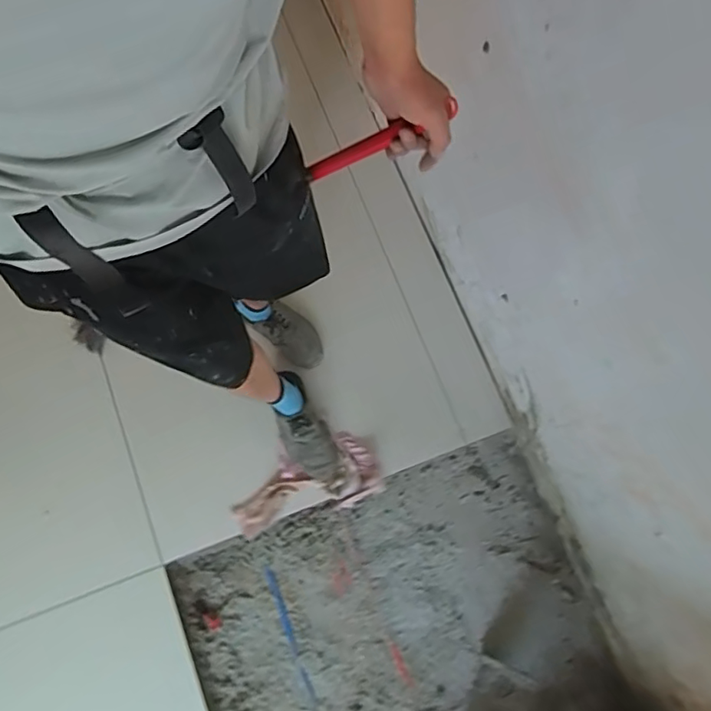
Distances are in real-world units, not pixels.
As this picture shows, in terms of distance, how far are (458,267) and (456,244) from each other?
0.185ft

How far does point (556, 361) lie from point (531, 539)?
19.86 inches

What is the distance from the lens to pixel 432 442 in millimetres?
1234

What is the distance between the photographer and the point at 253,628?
47.92 inches

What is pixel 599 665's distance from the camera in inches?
47.48

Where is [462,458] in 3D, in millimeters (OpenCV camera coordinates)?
(246, 237, 1295)

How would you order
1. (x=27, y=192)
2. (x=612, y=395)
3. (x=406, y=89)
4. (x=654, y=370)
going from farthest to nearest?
(x=612, y=395)
(x=654, y=370)
(x=406, y=89)
(x=27, y=192)

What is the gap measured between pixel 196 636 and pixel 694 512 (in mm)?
980

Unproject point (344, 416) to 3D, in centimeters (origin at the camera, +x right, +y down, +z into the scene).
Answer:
(-2.5, 13.7, 123.7)

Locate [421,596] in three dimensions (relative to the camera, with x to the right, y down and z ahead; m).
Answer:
(0.145, 0.533, 1.239)

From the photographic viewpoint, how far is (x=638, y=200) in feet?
2.095

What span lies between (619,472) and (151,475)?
3.102ft

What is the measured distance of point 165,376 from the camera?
51.66 inches

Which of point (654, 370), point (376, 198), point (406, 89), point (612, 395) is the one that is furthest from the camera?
point (376, 198)

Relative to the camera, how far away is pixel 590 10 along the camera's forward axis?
2.058 ft

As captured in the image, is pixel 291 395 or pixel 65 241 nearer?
pixel 65 241

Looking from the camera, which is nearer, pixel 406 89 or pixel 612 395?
pixel 406 89

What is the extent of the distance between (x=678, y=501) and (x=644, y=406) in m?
0.139

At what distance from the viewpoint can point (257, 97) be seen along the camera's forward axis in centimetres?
47.4

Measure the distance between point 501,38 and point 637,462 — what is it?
2.094ft

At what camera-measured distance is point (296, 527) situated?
1249mm

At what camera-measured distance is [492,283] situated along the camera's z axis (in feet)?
3.580
